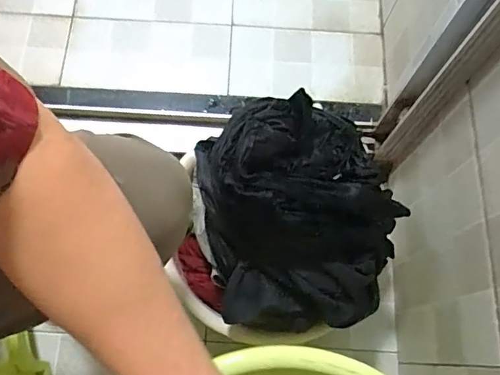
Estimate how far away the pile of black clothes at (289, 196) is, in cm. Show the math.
Edges: (303, 88), (303, 330)
Actual size ≈ 28.5 cm
Size in pixels = 330 - 88 = 242 px
Focal length ≈ 480 px
Distance = focal length * actual size / size in pixels = 480 * 28.5 / 242 = 56.5 cm
